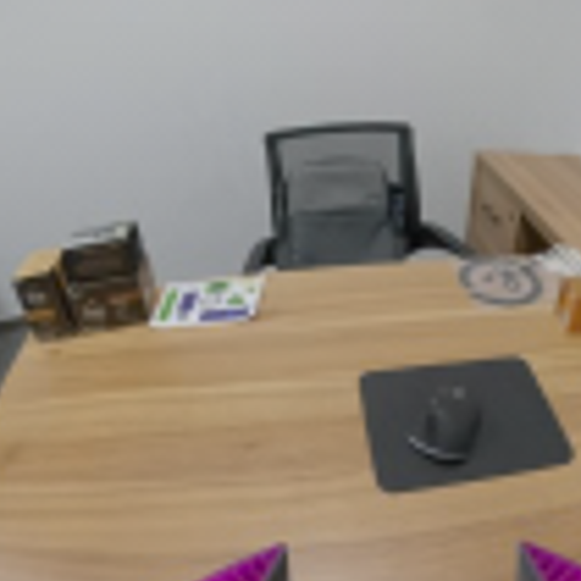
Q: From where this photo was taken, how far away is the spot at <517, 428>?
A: Roughly 553 millimetres.
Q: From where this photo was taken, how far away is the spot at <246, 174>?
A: Roughly 1974 millimetres.
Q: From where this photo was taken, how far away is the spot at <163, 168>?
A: Roughly 1961 millimetres.
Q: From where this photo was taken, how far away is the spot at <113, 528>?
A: Roughly 506 millimetres.
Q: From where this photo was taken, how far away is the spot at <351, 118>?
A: Roughly 1842 millimetres.
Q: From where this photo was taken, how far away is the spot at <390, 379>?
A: Roughly 661 millimetres.
